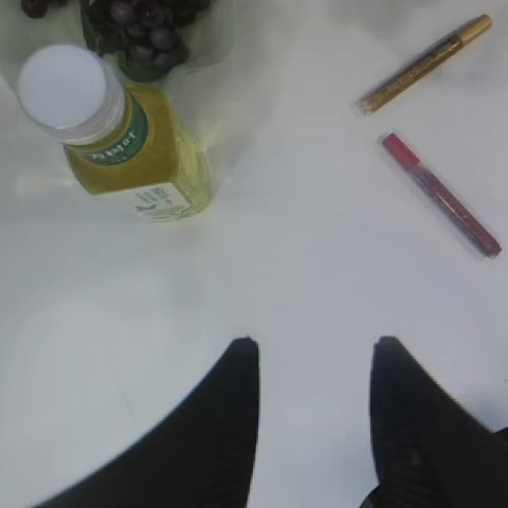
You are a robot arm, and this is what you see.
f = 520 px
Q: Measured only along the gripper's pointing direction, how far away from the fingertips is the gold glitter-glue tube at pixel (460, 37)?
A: 0.363 m
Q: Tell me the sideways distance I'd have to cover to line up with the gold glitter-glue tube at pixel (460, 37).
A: 0.123 m to the right
